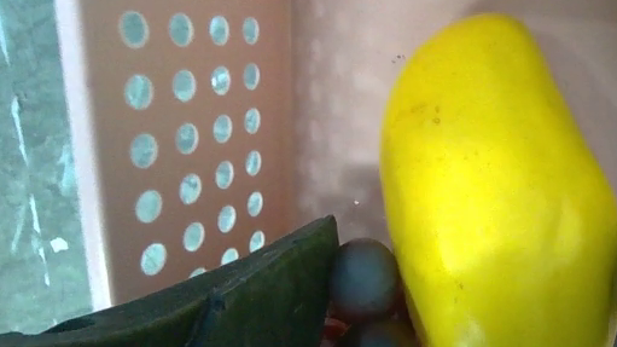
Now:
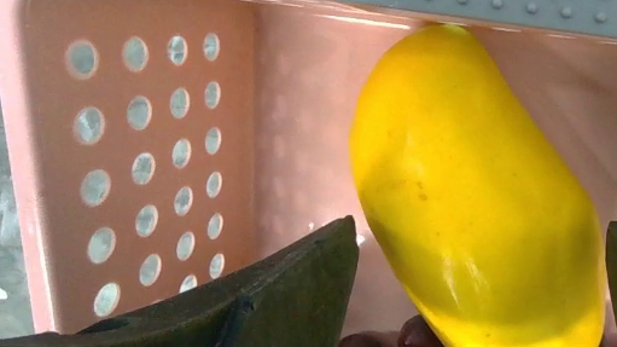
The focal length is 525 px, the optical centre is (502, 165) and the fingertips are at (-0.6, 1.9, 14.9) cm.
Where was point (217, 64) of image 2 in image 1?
[256, 2]
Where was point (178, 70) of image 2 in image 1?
out of view
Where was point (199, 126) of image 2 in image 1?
[240, 81]
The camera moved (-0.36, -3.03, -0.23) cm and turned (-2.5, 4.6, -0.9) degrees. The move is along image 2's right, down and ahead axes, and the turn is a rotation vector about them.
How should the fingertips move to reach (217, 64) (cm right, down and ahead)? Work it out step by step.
Match in image 1: (256, 2)
Lens distortion: small
Corrected for the turn = (256, 2) rotated by (2.5, -4.6, 0.9) degrees = (201, -36)
Parallax in y = -36 − 64 = -100 px
Pixels from centre = -36 − 165 = -201 px
Depth = (focal length × move down − pixels from centre × move ahead) / parallax = (525 × (-3.03) − (-201) × (-0.23)) / (-100) = (-1590.75 − 46.23) / (-100) = -1636.98 / (-100) = 16.4 cm
Right of the camera = (x − centre x) × depth / focal length = (217 − 502) × 16.4 / 525 = -8.9 cm
Down from the camera = (y − centre y) × depth / focal length = (64 − 165) × 16.4 / 525 = -3.2 cm
From the fingertips = (right, down, depth) − fingertips = (-8.9, -3.2, 16.4) − (-0.6, 1.9, 14.9) = (-8.3, -5.1, 1.5) cm
Between the fingers? no
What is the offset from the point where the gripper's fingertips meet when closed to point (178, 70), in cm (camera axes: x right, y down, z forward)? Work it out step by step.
Match in image 1: out of view, so can't triangulate
Depth by eye ≈ 14.4 cm
Right of the camera = (x − centre x) × depth / focal length = (178 − 502) × 14.4 / 525 = -8.9 cm
Down from the camera = (y − centre y) × depth / focal length = (70 − 165) × 14.4 / 525 = -2.6 cm
From the fingertips = (right, down, depth) − fingertips = (-8.9, -2.6, 14.4) − (-0.6, 1.9, 14.9) = (-8.3, -4.5, -0.5) cm
Between the fingers? no
